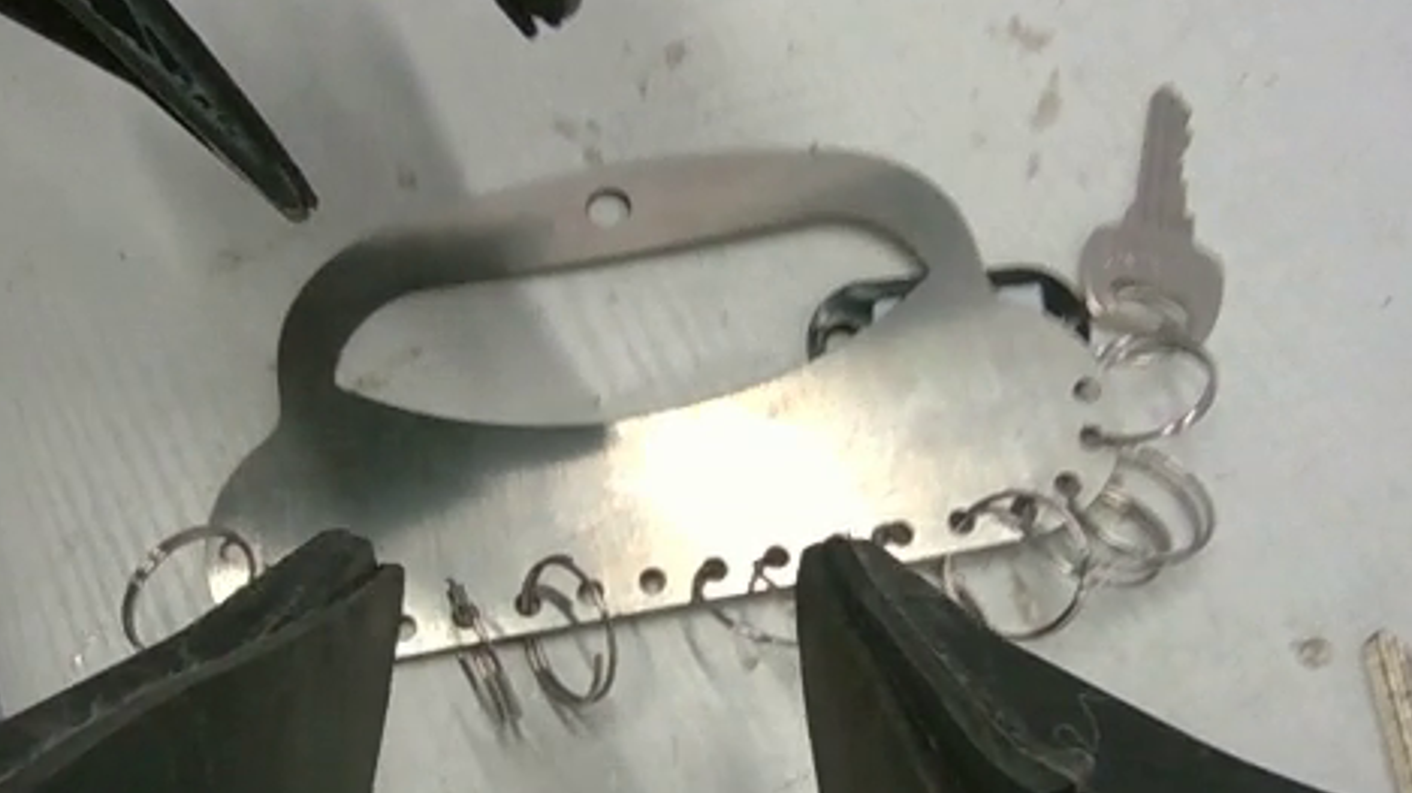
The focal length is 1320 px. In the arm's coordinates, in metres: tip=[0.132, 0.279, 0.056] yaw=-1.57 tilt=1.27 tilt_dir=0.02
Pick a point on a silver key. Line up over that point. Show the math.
Silver key: at (1148, 266)
Going straight down, the gripper lands at: (611, 668)
Offset right in the image ≈ 0.095 m
Offset up in the image ≈ 0.072 m
Image right, in the arm's axes = (cos(yaw), sin(yaw)) = (cos(-1.57), sin(-1.57)) = (0.001, -1.000)
Image up, in the arm's axes = (-sin(yaw), cos(yaw)) = (1.000, 0.001)
Move = offset right * image right + offset up * image up = 0.095 * (0.001, -1.000) + 0.072 * (1.000, 0.001) = (0.072, -0.095) m
Goal = tip + move = (0.132, 0.279) + (0.072, -0.095) = (0.204, 0.184) m
Length of the move = sqrt(0.072^2 + (-0.095)^2) = 0.119 m
Lined up before the move (within 0.02 m)? 0.119 >= 0.02, so no
